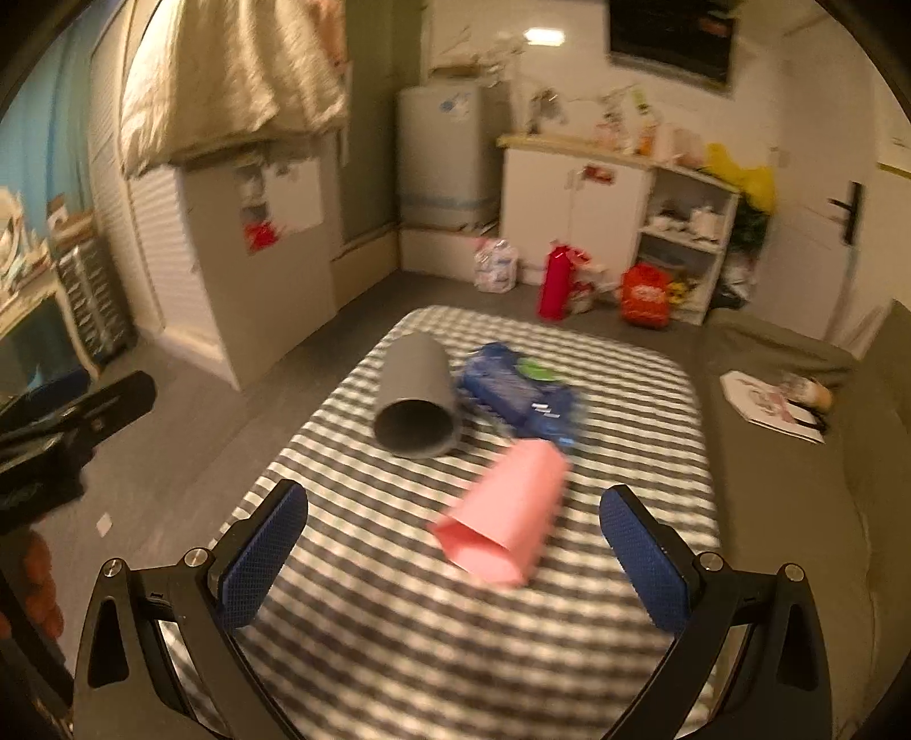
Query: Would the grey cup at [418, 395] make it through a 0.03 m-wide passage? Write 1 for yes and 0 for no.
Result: 0
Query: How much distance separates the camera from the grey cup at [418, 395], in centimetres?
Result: 26.3 cm.
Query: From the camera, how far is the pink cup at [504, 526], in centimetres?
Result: 18.5 cm.
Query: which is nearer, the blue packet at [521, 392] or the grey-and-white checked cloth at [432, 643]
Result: The grey-and-white checked cloth.
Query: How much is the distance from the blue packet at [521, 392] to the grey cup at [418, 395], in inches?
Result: 3.2 in.
